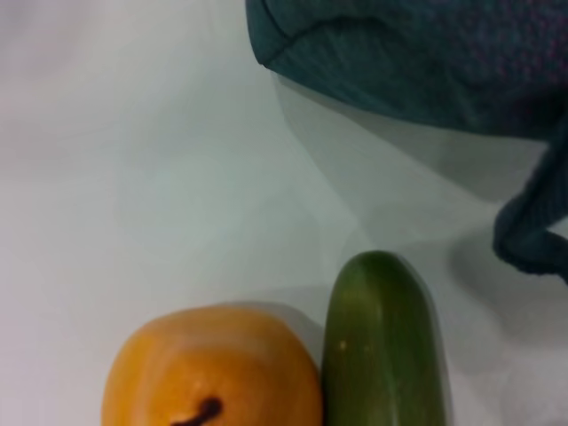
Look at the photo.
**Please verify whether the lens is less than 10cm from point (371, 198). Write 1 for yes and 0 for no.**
0

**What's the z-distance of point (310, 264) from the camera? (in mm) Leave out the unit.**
240

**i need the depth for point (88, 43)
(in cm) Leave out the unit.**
26.8

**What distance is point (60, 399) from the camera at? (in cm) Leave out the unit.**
22.7

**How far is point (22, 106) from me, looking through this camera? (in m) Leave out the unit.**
0.261

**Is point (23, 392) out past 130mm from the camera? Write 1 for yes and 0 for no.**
1

